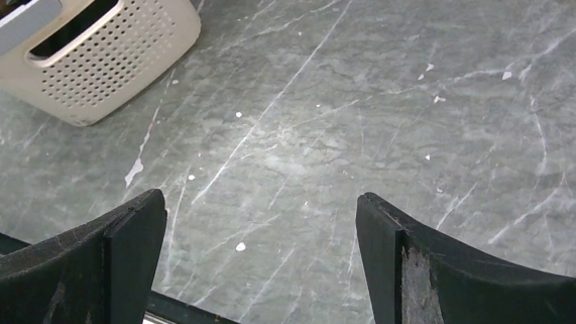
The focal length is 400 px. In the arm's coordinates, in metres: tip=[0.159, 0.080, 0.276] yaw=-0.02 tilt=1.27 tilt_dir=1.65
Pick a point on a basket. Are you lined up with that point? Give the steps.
Basket: at (117, 41)
Spot straight below the gripper: (350, 262)
Gap right in the picture ≈ -0.238 m
Gap up in the picture ≈ 0.238 m
Picture right, in the arm's axes = (cos(yaw), sin(yaw)) = (cos(-0.02), sin(-0.02)) = (1.000, -0.020)
Picture up, in the arm's axes = (-sin(yaw), cos(yaw)) = (0.020, 1.000)
Move = gap right · picture right + gap up · picture up = -0.238 · (1.000, -0.020) + 0.238 · (0.020, 1.000) = (-0.233, 0.243) m
Goal = tip + move = (0.159, 0.080) + (-0.233, 0.243) = (-0.074, 0.323) m
Length of the move = √((-0.233)² + 0.243²) = 0.337 m
Lined up (within 0.02 m)? 0.337 ≥ 0.02, so no
